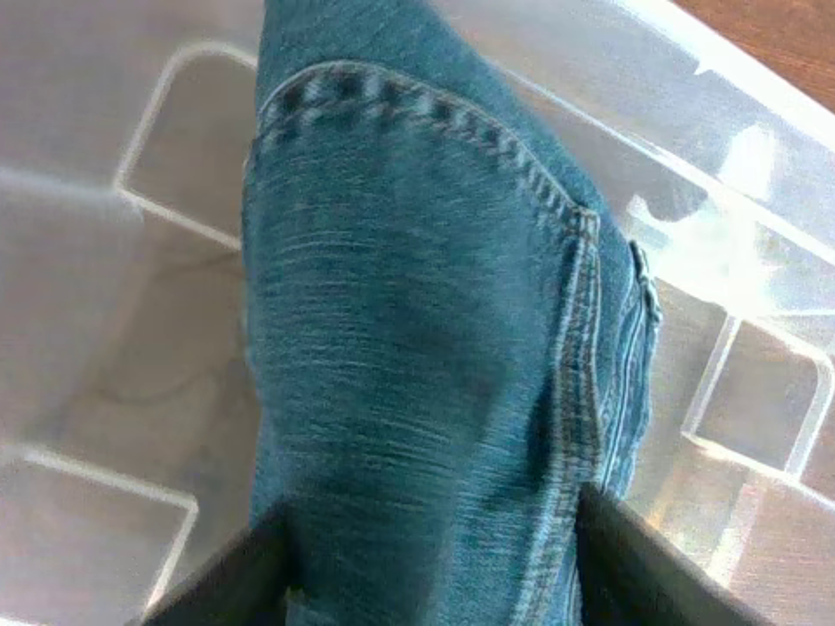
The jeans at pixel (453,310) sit 35 millimetres from the gripper's fingertips.
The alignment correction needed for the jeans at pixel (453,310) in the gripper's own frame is 1 millimetre to the right and 33 millimetres up.
